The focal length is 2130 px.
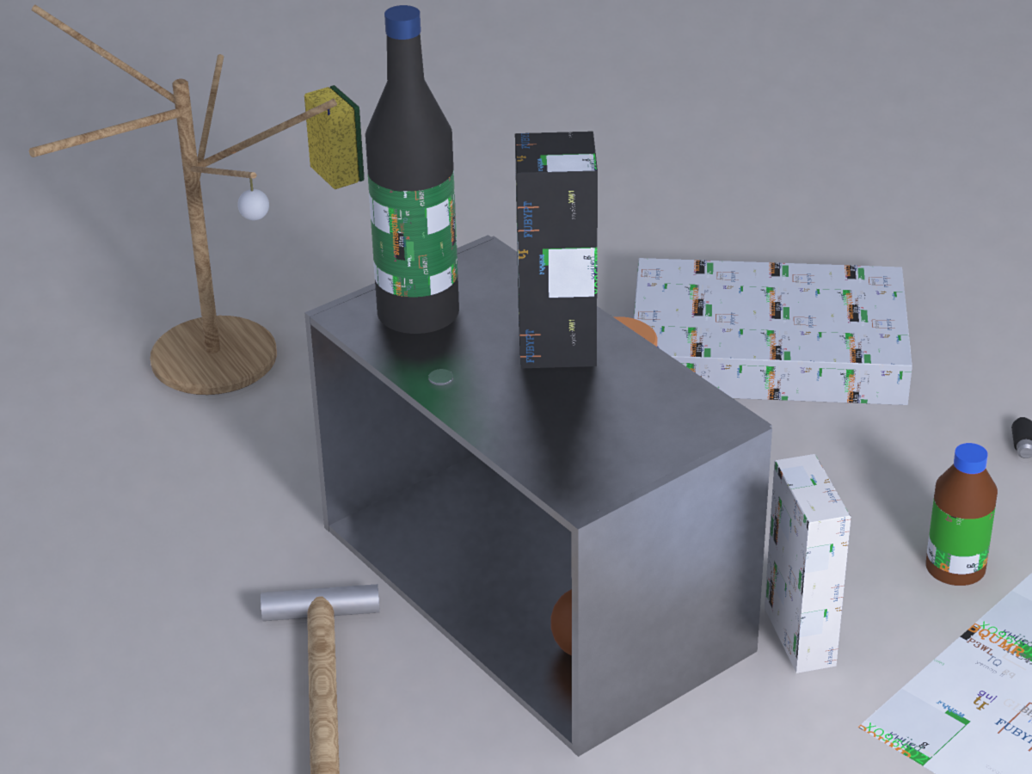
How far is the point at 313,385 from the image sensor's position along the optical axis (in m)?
2.01

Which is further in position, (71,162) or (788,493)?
(71,162)

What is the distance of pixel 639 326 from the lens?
7.182ft

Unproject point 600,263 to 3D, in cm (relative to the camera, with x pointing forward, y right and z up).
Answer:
(249.8, 9.9, 14.5)

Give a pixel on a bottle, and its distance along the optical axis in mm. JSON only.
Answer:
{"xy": [962, 519], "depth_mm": 1983}

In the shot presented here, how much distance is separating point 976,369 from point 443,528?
0.63 metres

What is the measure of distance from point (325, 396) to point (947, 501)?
23.29 inches

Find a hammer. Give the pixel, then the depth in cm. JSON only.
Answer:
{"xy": [322, 655], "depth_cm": 193.1}

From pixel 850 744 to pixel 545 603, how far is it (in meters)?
0.32

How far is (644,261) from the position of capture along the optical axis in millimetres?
2403

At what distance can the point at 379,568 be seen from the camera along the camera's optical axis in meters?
2.05

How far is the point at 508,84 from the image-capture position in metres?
2.86

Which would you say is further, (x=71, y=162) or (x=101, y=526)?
(x=71, y=162)

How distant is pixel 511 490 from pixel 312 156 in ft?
1.42

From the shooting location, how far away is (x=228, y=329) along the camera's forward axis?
2376mm

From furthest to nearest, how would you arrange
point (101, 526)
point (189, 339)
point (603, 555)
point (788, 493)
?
1. point (189, 339)
2. point (101, 526)
3. point (788, 493)
4. point (603, 555)

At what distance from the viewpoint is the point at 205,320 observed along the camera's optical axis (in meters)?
2.31

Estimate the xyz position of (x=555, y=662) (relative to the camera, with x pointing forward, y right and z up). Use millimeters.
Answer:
(1943, 36, -251)

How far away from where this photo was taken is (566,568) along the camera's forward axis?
6.720 ft
